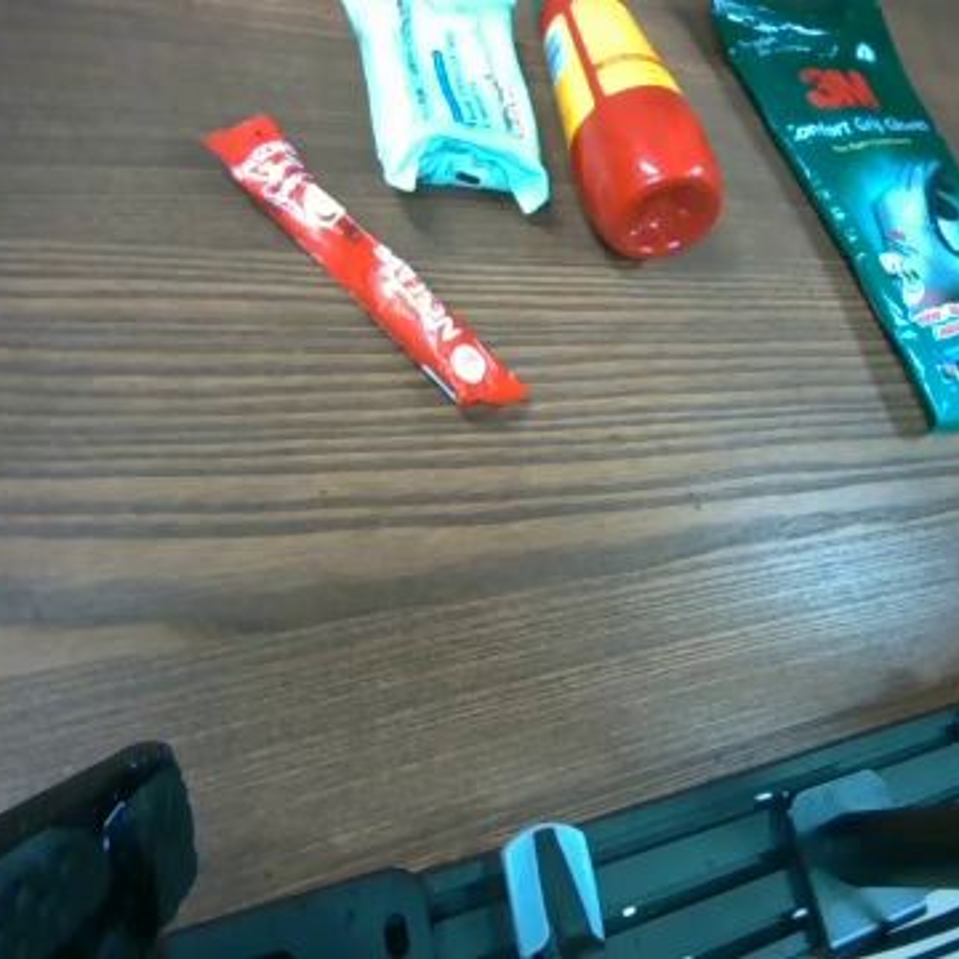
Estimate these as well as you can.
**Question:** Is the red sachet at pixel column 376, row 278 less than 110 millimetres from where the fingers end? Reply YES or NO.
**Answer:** NO.

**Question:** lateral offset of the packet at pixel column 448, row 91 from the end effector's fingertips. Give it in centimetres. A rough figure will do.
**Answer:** 7 centimetres to the left.

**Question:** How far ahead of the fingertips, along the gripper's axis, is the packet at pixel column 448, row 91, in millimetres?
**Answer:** 321 millimetres.

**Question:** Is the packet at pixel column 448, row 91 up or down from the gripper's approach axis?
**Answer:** Up.

